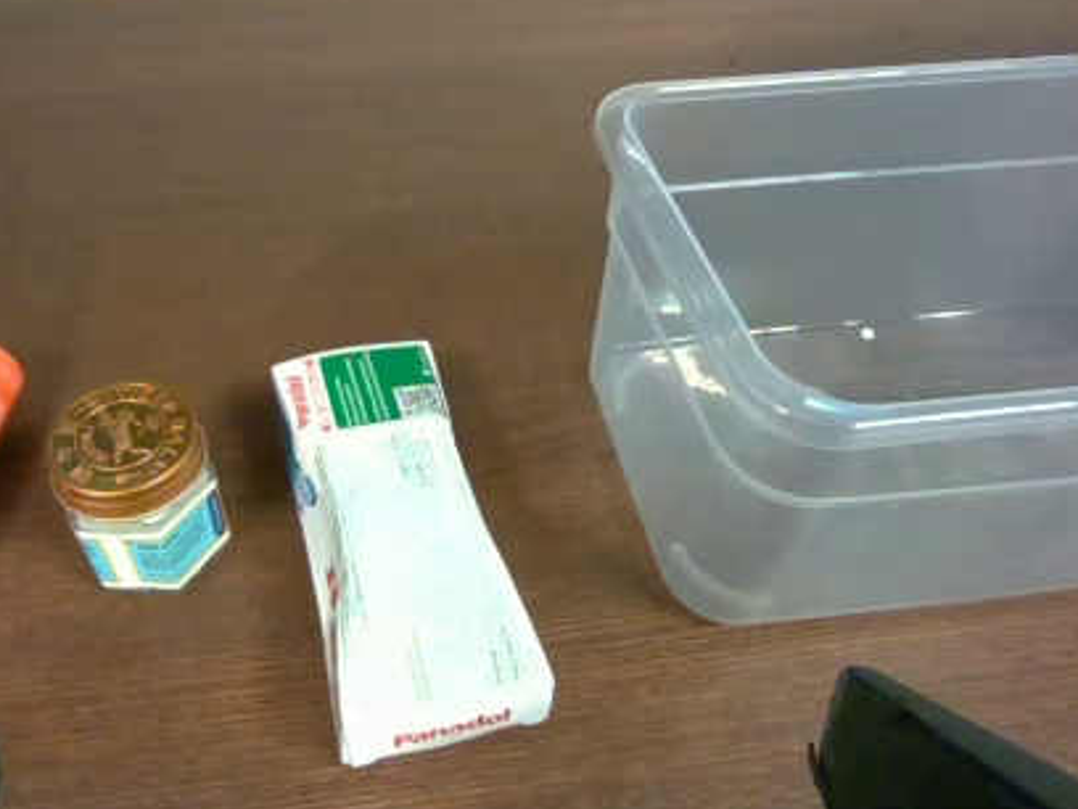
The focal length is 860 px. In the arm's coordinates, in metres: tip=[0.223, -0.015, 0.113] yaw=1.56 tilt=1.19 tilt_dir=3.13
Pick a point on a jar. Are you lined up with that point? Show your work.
Jar: at (133, 479)
Where the gripper would land, going straight down: below the image
Error right in the image ~ -0.070 m
Error up in the image ~ 0.093 m
Image right, in the arm's axes = (cos(yaw), sin(yaw)) = (cos(1.56), sin(1.56)) = (0.011, 1.000)
Image up, in the arm's axes = (-sin(yaw), cos(yaw)) = (-1.000, 0.011)
Move = error right * image right + error up * image up = -0.070 * (0.011, 1.000) + 0.093 * (-1.000, 0.011) = (-0.094, -0.069) m
Goal = tip + move = (0.223, -0.015) + (-0.094, -0.069) = (0.129, -0.084) m
Length of the move = sqrt((-0.094)**2 + (-0.069)**2) = 0.117 m
Lined up (within 0.02 m)? 0.117 >= 0.02, so no
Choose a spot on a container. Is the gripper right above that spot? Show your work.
Container: at (926, 379)
Where the gripper would land, going straight down: below the image
Error right in the image ~ 0.185 m
Error up in the image ~ 0.178 m
Image right, in the arm's axes = (cos(yaw), sin(yaw)) = (cos(1.56), sin(1.56)) = (0.011, 1.000)
Image up, in the arm's axes = (-sin(yaw), cos(yaw)) = (-1.000, 0.011)
Move = error right * image right + error up * image up = 0.185 * (0.011, 1.000) + 0.178 * (-1.000, 0.011) = (-0.176, 0.187) m
Goal = tip + move = (0.223, -0.015) + (-0.176, 0.187) = (0.047, 0.172) m
Length of the move = sqrt((-0.176)**2 + 0.187**2) = 0.257 m
Lined up (within 0.02 m)? 0.257 >= 0.02, so no
